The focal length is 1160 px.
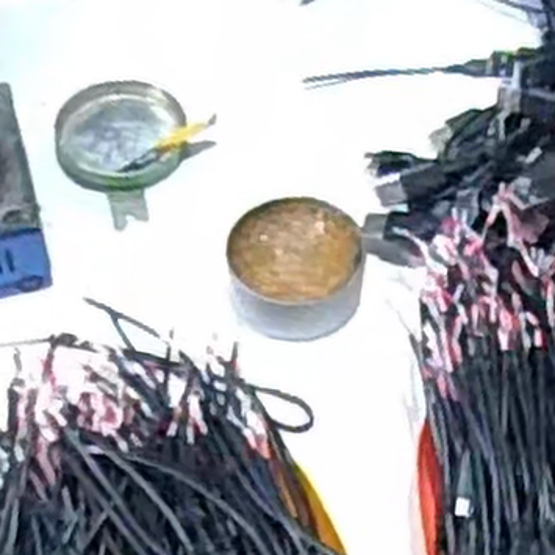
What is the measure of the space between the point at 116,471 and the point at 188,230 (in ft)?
0.585

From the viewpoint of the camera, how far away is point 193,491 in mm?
417

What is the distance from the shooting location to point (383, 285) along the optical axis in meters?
0.548

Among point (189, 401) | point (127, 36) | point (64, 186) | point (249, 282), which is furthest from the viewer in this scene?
point (127, 36)

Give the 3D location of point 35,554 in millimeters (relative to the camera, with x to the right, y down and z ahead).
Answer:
(-86, 98, 408)

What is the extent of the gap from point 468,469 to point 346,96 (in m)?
0.256

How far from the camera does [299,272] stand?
52.7 cm

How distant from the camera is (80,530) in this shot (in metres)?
0.410

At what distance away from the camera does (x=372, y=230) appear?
0.551 meters

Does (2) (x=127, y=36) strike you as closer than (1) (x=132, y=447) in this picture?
No

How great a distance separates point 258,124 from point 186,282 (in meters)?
0.107

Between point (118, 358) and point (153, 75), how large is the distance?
8.56 inches

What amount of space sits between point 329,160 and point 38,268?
0.158 m

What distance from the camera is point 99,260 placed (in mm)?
554

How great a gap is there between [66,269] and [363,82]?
19.2cm

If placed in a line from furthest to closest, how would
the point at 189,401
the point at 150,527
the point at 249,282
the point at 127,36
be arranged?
the point at 127,36 → the point at 249,282 → the point at 189,401 → the point at 150,527

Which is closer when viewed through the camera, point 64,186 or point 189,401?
point 189,401

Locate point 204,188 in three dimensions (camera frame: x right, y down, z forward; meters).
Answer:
(-0.037, -0.044, 0.586)

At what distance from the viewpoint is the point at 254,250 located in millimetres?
532

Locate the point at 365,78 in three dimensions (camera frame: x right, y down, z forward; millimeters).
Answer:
(47, -105, 628)

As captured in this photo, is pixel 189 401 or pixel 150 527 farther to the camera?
pixel 189 401

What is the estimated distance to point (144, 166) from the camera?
58.6 centimetres

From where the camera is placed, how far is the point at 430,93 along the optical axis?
62.0cm
